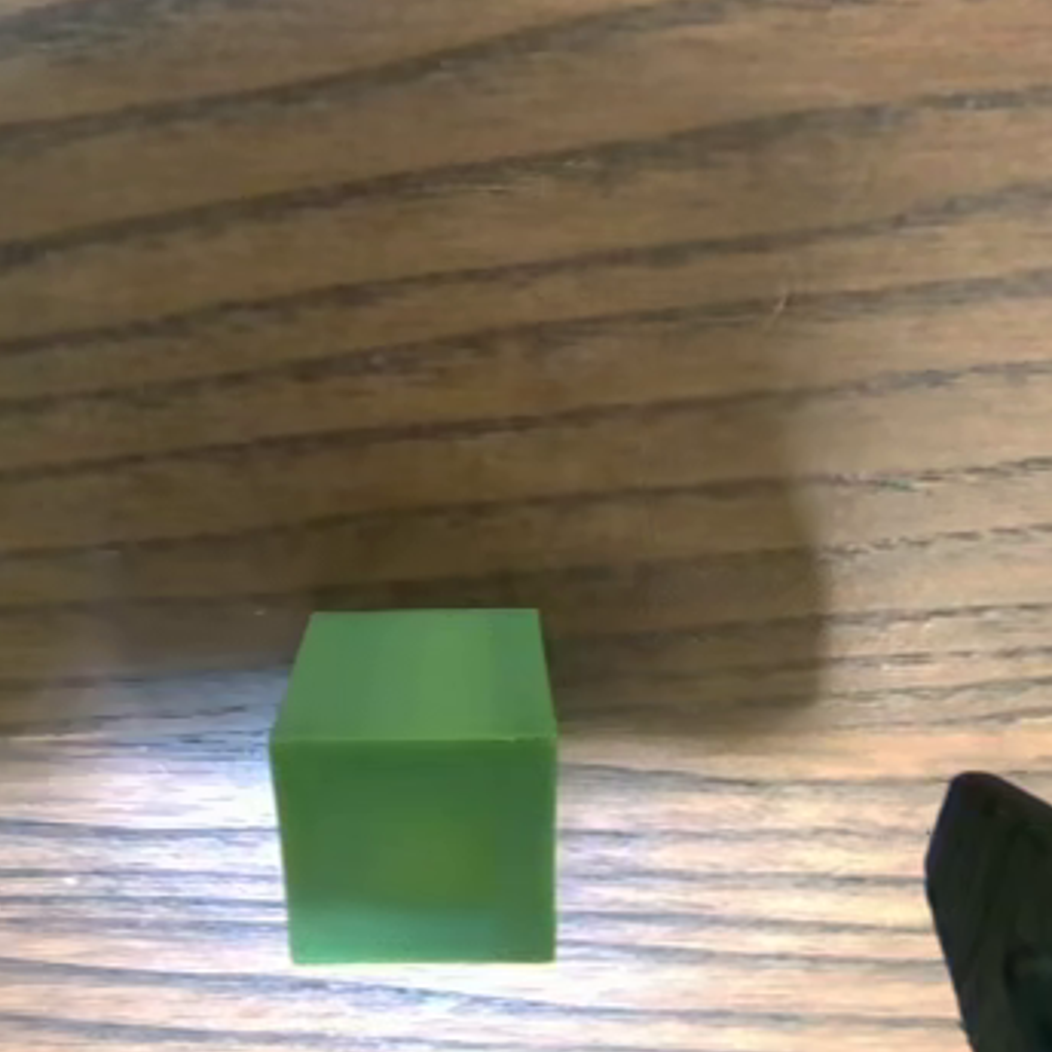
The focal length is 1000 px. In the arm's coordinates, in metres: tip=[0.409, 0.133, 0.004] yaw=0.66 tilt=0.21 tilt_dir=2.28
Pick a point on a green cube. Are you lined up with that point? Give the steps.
Green cube: at (417, 720)
Spot straight below the gripper: (439, 822)
Error right in the picture ≈ -0.002 m
Error up in the picture ≈ 0.013 m
Picture right, in the arm's axes = (cos(yaw), sin(yaw)) = (cos(0.66), sin(0.66)) = (0.790, 0.613)
Picture up, in the arm's axes = (-sin(yaw), cos(yaw)) = (-0.613, 0.790)
Move = error right × picture right + error up × picture up = -0.002 × (0.790, 0.613) + 0.013 × (-0.613, 0.790) = (-0.010, 0.009) m
Target = tip + move = (0.409, 0.133) + (-0.010, 0.009) = (0.399, 0.142) m
Length of the move = √((-0.010)² + 0.009²) = 0.013 m
Lined up (within 0.02 m)? 0.013 < 0.02, so yes
